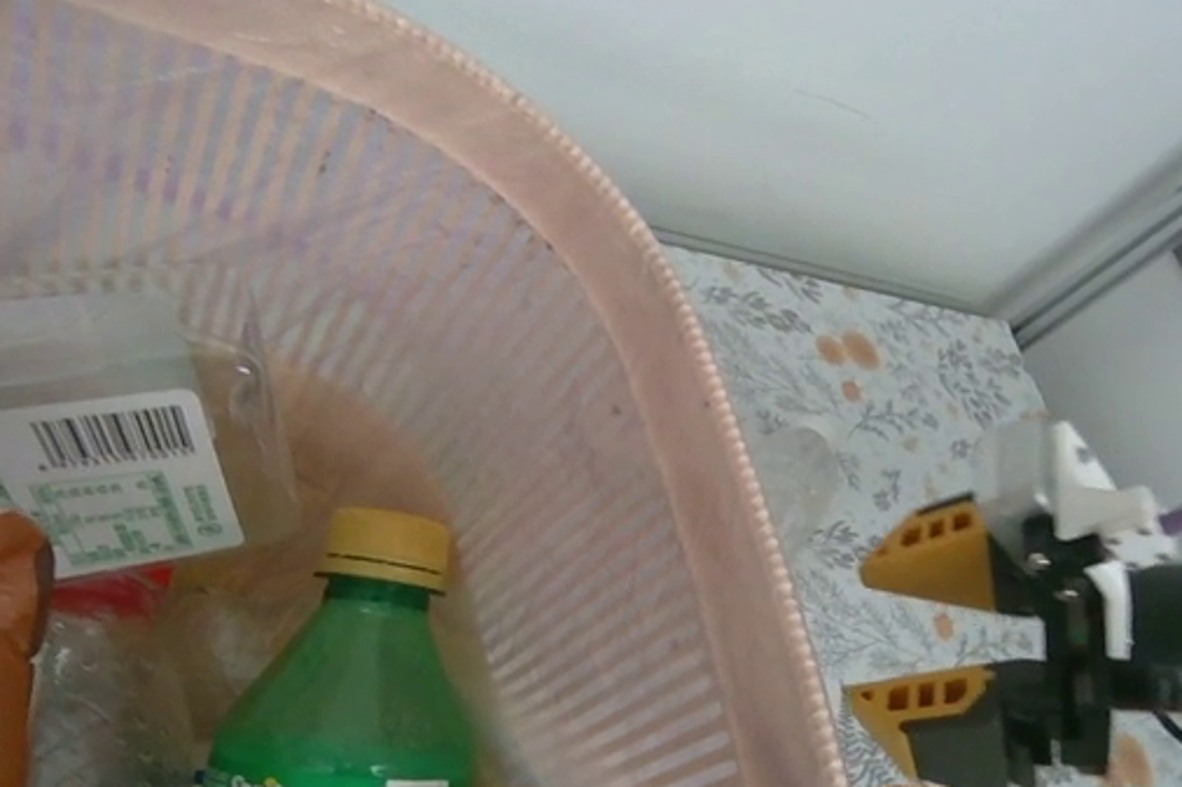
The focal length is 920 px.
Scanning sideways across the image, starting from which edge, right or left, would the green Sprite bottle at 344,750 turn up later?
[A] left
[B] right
B
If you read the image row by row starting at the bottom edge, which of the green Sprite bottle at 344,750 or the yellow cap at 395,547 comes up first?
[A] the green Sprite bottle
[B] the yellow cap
A
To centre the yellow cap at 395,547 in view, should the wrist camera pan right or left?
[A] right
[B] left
B
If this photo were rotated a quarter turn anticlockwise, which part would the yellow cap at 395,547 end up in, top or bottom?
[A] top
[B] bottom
B
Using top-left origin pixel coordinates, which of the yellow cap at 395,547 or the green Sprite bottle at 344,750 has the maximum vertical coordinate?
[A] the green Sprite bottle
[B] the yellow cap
A
